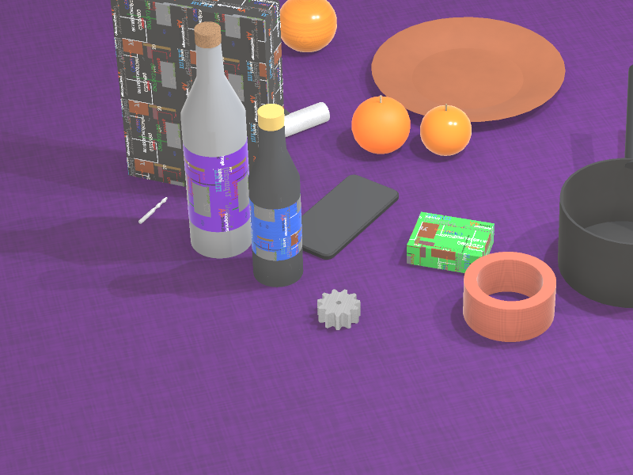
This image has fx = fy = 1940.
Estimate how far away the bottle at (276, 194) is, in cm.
220.6
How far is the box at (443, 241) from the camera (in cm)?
229.5
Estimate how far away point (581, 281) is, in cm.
226.1
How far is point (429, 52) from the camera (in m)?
2.689
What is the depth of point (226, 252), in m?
2.340
